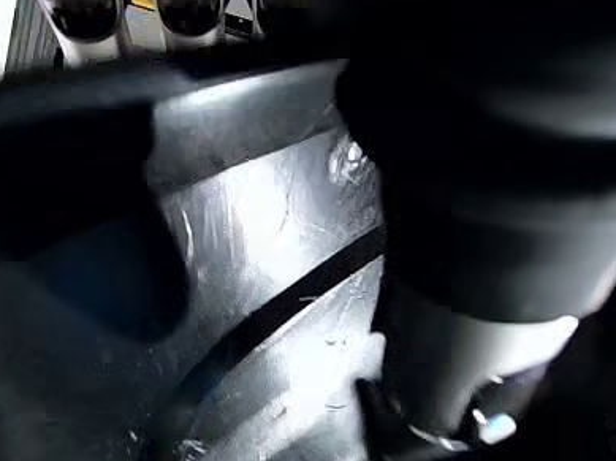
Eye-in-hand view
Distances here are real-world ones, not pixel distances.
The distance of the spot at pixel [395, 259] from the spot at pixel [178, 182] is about 1.7 in.
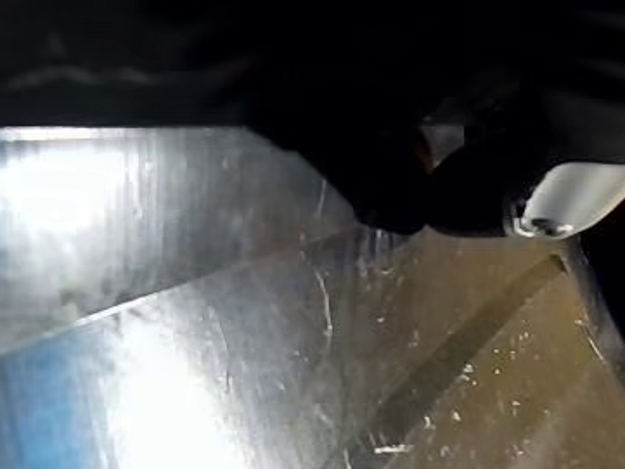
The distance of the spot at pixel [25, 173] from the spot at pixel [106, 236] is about 0.7 in.
